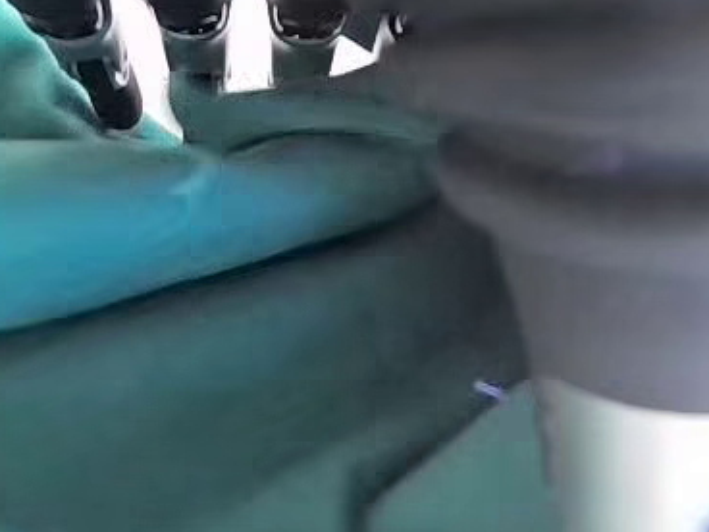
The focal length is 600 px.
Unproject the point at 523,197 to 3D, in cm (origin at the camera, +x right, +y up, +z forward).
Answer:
(1.7, 0.7, 6.4)

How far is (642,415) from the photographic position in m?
0.070

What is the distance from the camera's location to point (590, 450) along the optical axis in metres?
0.076

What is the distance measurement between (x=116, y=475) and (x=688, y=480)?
8.0cm

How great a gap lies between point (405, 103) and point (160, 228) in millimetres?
50

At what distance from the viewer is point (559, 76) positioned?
56 mm

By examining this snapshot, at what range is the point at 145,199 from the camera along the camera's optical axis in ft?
0.327

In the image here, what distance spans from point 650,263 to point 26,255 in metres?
0.089

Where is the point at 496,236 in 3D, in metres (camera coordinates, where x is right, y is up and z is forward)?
(0.015, 0.003, 0.070)

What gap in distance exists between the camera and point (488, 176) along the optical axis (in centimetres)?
6.7

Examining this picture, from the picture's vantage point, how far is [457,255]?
0.127 m

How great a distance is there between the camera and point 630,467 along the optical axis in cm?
7.5

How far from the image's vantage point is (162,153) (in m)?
0.104

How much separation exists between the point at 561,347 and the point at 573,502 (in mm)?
26

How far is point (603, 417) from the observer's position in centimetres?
7.2

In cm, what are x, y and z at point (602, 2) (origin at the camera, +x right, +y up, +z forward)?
(2.0, 2.1, 5.2)
